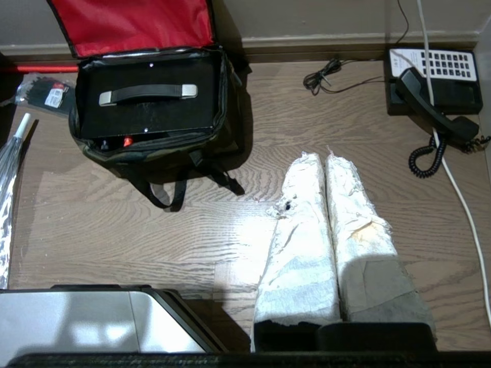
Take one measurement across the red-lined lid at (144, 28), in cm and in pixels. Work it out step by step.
Actual size ≈ 31.5 cm
Edges: (61, 28), (211, 28)
Size in the image = 211 - 61 = 150 px
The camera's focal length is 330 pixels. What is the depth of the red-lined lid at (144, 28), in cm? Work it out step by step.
Depth = focal length · actual size / size in the image = 330 · 31.5 / 150 = 69.3 cm
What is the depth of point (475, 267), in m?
0.692
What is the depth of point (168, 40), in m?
0.684
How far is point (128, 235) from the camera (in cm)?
73.7
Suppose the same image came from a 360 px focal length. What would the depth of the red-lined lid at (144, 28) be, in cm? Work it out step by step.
Depth = focal length · actual size / size in the image = 360 · 31.5 / 150 = 75.6 cm
